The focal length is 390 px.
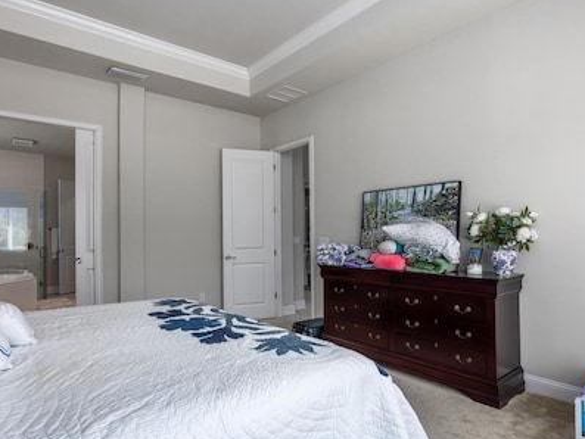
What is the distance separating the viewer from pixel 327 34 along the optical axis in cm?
348

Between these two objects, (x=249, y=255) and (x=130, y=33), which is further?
(x=249, y=255)

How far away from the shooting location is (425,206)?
132 inches

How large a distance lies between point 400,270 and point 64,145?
5213 mm

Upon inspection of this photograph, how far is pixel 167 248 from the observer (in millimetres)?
4420

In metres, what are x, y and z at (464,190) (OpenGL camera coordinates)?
(1.34, 0.22, -3.14)

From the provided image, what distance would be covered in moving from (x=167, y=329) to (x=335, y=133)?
3.01m

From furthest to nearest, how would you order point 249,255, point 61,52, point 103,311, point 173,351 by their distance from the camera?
point 249,255, point 61,52, point 103,311, point 173,351

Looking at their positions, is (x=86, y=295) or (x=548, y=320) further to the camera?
(x=86, y=295)

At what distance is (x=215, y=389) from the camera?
3.67 ft

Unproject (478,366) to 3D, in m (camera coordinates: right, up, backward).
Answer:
(1.20, -0.96, -2.58)

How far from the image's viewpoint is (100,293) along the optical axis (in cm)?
380

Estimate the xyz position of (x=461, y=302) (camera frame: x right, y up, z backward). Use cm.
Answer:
(112, -56, -265)

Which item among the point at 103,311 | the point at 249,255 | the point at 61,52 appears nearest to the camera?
the point at 103,311

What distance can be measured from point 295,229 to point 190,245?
1614mm

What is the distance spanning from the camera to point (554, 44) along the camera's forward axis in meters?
2.71

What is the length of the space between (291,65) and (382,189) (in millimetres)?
1518

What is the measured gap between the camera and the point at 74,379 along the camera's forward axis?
1.18m

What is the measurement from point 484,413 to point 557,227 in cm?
130

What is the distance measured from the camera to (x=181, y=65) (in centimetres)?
392

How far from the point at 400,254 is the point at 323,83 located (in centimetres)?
202

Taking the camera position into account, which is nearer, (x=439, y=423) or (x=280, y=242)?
(x=439, y=423)

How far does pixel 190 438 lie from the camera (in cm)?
95
